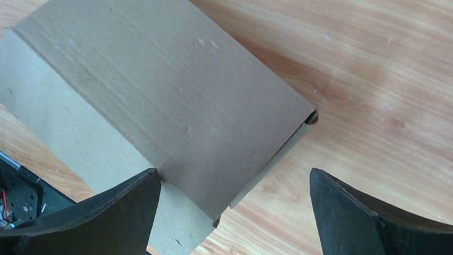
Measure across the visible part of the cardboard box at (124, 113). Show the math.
True size ≈ 13.3 cm
Edge pixels: (72, 169), (212, 21)
Size in the image = √((212 − 72)² + (169 − 21)²) = 204 px
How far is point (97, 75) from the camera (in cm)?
15.6
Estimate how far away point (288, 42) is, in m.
0.205
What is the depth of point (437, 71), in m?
0.175
